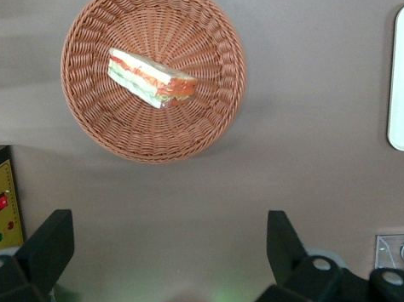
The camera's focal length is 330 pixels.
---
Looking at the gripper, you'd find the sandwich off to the left in this shot.
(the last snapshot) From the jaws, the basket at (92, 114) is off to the left as seen in the photo.
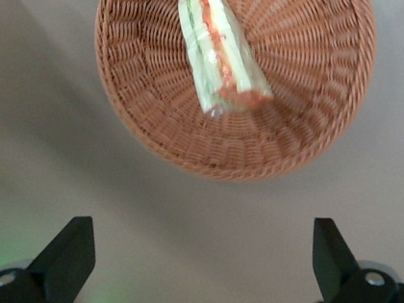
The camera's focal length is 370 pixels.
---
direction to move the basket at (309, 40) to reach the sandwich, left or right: left
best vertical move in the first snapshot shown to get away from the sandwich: down
